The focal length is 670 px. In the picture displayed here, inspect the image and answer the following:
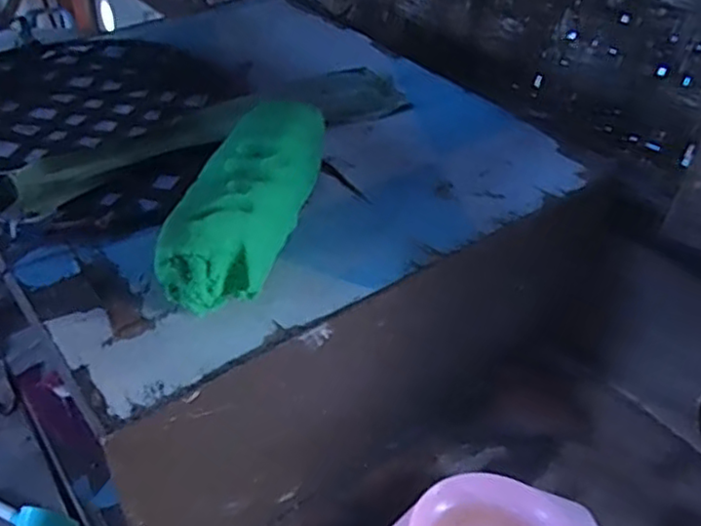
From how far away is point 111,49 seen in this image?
79.3 centimetres

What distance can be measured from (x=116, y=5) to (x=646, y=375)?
1.52 metres

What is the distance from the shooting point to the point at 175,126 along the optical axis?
67.3 centimetres

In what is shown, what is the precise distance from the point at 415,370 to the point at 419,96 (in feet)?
1.00

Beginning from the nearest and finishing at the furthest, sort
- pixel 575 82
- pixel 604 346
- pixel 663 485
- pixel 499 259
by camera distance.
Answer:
pixel 499 259
pixel 663 485
pixel 604 346
pixel 575 82

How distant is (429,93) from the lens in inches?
29.80

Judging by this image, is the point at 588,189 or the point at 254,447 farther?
the point at 588,189

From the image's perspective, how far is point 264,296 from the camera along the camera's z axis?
1.619 ft

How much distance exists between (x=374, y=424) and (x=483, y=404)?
14.9 cm

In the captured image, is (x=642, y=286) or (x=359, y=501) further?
(x=642, y=286)

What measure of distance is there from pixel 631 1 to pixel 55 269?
2.234 ft

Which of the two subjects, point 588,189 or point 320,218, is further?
point 588,189

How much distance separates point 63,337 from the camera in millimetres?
456

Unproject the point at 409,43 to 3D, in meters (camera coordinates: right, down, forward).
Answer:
(0.092, -0.350, 1.104)

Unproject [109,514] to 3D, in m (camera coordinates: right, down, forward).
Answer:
(-0.225, 0.236, 0.602)

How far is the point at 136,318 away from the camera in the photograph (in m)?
0.48

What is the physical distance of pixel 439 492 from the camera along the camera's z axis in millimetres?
622

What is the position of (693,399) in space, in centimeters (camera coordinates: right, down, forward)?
(34.5, 13.9, 72.3)

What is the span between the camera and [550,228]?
0.64 metres

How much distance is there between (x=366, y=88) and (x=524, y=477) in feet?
1.43

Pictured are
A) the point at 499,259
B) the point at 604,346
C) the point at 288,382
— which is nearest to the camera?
the point at 288,382

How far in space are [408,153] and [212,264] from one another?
0.30m

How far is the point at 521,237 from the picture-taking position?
0.61 meters
